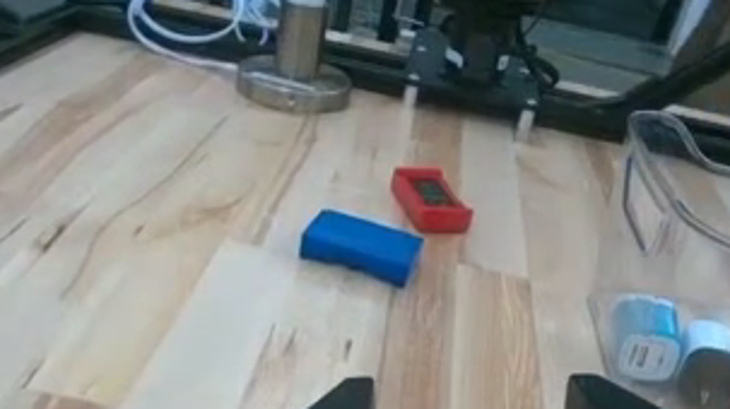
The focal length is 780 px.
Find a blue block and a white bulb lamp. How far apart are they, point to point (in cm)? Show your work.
Blue block: pixel (348, 241), depth: about 43.3 cm
White bulb lamp: pixel (295, 85), depth: about 64.9 cm
Offset in the image plane: about 15.2 cm
Depth offset = 64.9 - 43.3 = 21.6 cm
Straight-line distance = sqrt(offset in the image plane^2 + depth offset^2) = sqrt(15.2^2 + 21.6^2) = 26.4 cm
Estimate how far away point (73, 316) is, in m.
0.352
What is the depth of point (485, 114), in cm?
72.7
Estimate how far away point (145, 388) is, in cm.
32.1
